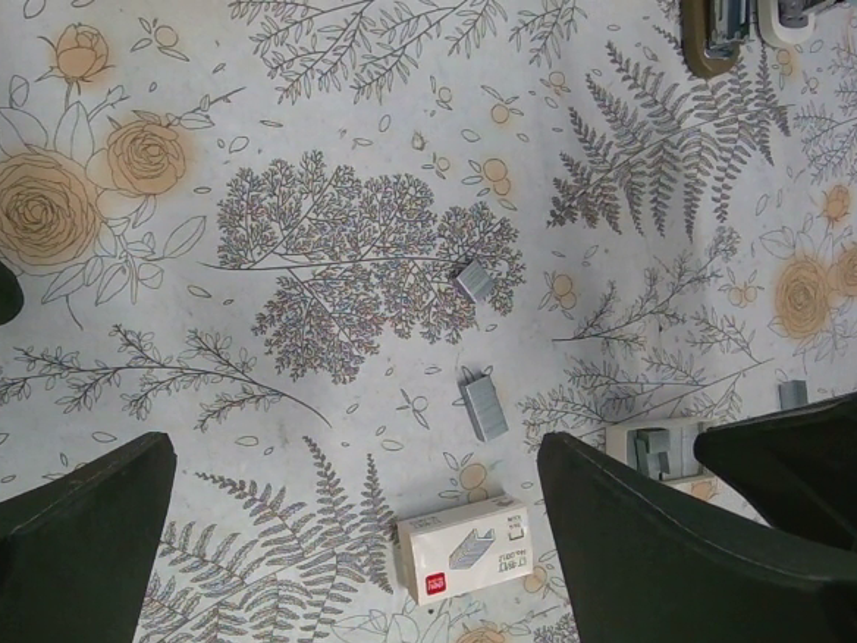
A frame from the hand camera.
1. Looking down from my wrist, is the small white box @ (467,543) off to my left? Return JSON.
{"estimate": false}
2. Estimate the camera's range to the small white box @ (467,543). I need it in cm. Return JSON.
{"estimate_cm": 25.9}
